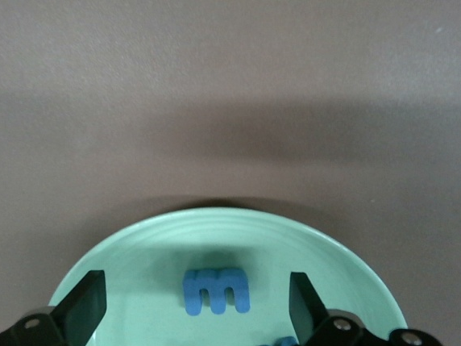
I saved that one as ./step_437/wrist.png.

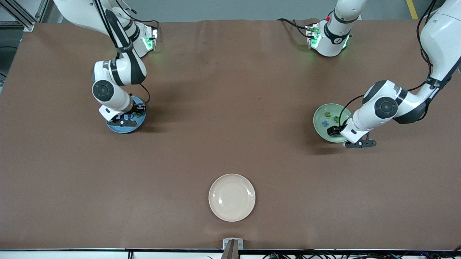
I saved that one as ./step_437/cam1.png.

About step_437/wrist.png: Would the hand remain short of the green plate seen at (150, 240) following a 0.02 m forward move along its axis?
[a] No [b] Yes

a

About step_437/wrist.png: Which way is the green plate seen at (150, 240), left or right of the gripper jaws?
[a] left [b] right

a

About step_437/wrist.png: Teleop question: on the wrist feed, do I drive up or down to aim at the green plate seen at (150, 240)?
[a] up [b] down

a

